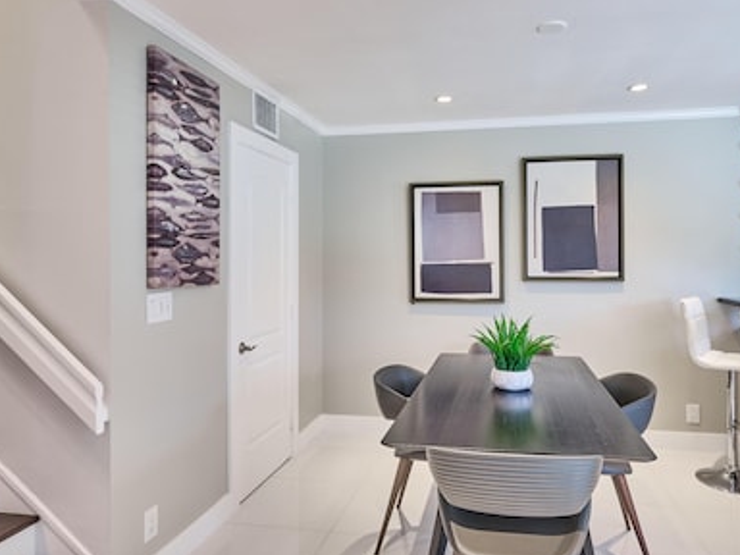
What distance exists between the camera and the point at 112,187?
2.20 metres

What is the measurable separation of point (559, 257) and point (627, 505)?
2.03m

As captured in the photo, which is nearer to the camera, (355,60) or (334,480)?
(355,60)

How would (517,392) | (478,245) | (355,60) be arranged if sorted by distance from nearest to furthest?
1. (517,392)
2. (355,60)
3. (478,245)

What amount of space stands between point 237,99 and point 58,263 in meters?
1.40

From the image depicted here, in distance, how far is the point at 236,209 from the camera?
3.14 metres

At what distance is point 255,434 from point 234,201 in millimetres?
1424

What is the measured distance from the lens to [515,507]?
168 centimetres

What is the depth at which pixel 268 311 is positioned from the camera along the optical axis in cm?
359

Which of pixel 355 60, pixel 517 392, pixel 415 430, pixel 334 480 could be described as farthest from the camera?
pixel 334 480

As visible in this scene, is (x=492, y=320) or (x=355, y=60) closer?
(x=355, y=60)

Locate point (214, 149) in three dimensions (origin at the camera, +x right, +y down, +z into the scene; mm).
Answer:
(-790, -663, 2875)

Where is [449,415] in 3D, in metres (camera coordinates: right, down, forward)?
(0.32, 0.53, 2.19)

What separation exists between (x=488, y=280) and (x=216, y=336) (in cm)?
216

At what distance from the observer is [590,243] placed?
4063mm

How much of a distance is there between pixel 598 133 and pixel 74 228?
11.5 ft

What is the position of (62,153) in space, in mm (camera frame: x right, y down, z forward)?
(-1200, -492, 2221)

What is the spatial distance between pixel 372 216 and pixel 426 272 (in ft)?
2.05

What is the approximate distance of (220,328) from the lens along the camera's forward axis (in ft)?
9.88

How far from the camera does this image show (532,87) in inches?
135

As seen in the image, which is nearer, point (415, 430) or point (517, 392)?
point (415, 430)

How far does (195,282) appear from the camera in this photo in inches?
107

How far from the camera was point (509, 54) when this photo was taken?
2.87m
